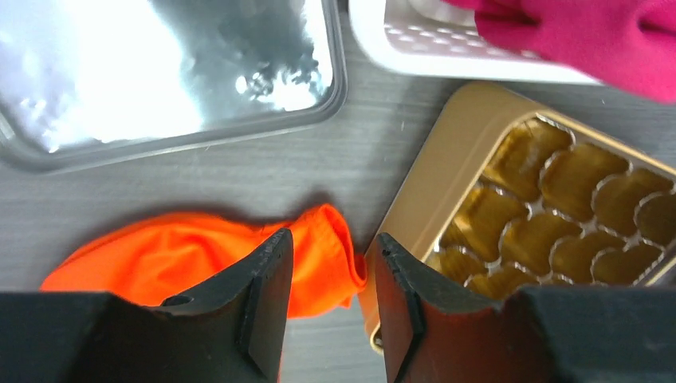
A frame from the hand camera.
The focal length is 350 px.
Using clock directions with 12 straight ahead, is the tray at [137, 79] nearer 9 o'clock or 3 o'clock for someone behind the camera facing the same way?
9 o'clock
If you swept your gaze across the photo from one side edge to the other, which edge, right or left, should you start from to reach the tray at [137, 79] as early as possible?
left
